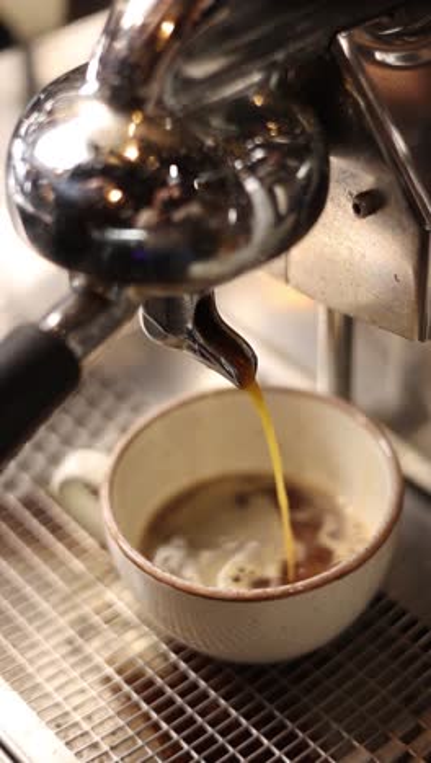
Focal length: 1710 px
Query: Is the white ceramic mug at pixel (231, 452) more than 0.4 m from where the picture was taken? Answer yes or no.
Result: Yes
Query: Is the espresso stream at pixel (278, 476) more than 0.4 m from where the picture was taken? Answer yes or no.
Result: Yes
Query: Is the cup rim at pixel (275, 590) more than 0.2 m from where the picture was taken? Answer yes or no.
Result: Yes
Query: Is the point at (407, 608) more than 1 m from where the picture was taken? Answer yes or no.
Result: No
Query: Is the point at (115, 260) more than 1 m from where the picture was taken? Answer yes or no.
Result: No
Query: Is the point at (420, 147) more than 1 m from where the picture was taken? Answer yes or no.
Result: No
